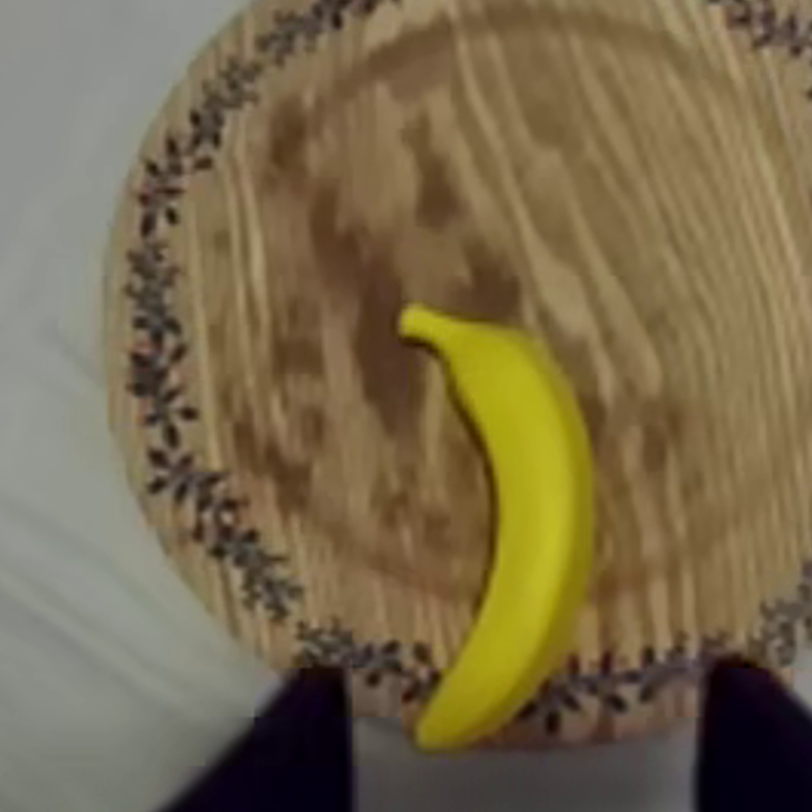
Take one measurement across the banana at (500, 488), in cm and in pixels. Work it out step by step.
True span ~ 13.6 cm
Opposite edges: (493, 325), (510, 717)
Span in pixels = sqrt((510 - 493)**2 + (717 - 325)**2) = 392 px
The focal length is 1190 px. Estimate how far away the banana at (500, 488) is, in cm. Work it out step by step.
Depth = focal length * true span / span in pixels = 1190 * 13.6 / 392 = 41.3 cm
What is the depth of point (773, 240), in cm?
41.8
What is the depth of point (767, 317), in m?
0.415
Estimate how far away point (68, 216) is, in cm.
46.1
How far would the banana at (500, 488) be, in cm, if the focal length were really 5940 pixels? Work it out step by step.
Depth = focal length * true span / span in pixels = 5940 * 13.6 / 392 = 206.1 cm
